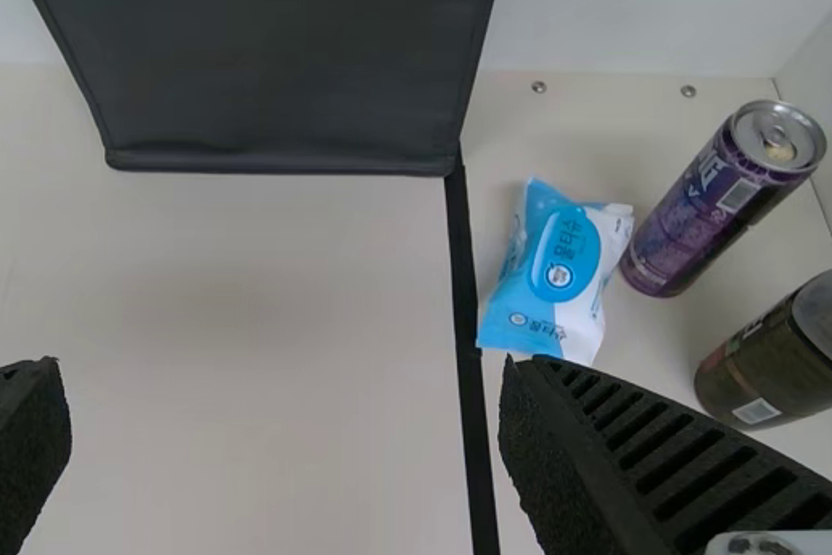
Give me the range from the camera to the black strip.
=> 45 centimeters.
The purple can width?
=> 6 centimeters.
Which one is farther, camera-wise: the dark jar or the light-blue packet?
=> The light-blue packet.
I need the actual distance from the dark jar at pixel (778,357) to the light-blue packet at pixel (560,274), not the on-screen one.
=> 14 centimeters.
